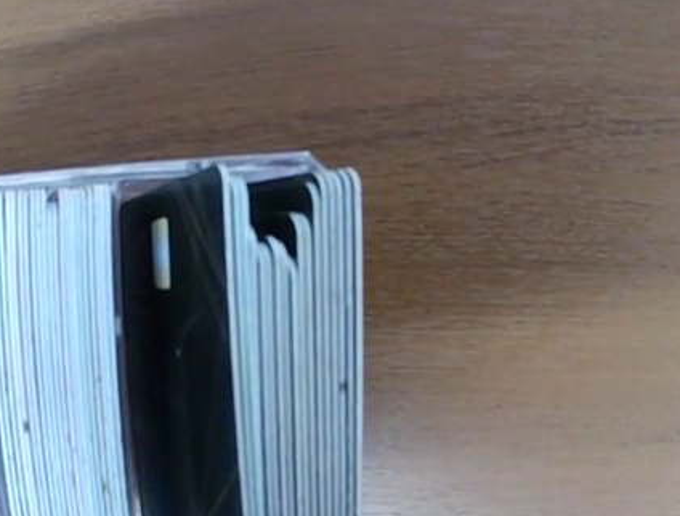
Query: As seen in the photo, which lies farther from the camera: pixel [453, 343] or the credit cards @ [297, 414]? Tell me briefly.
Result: It's pixel [453, 343].
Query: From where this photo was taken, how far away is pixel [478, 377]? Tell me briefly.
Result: Pixel [478, 377] sits about 16.1 cm away.
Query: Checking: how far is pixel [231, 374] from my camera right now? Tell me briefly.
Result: Roughly 8.6 cm from the viewpoint.
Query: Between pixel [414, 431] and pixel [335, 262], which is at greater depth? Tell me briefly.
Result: Pixel [414, 431] is further.
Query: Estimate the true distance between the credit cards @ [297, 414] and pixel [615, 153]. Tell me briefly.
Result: Straight line: 11.3 cm.
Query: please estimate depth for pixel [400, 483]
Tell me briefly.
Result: Around 16.2 cm.
